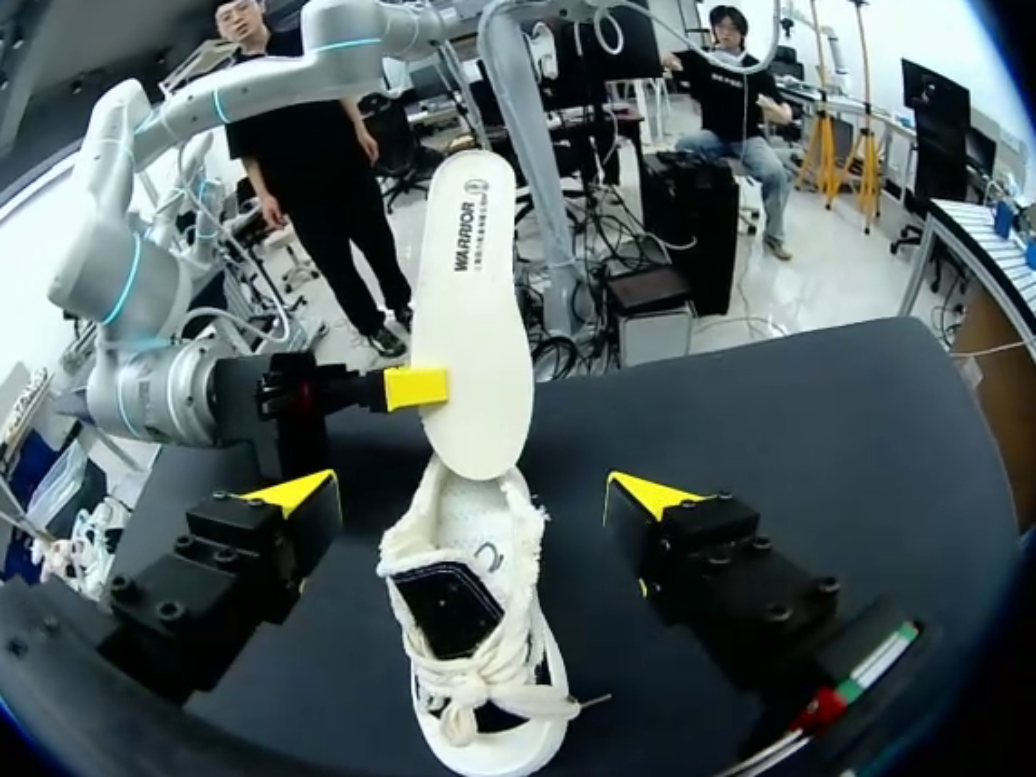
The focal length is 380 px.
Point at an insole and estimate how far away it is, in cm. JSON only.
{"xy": [479, 306], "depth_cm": 24.8}
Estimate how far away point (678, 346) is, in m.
1.08
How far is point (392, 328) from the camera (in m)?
1.91
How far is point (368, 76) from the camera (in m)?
0.46
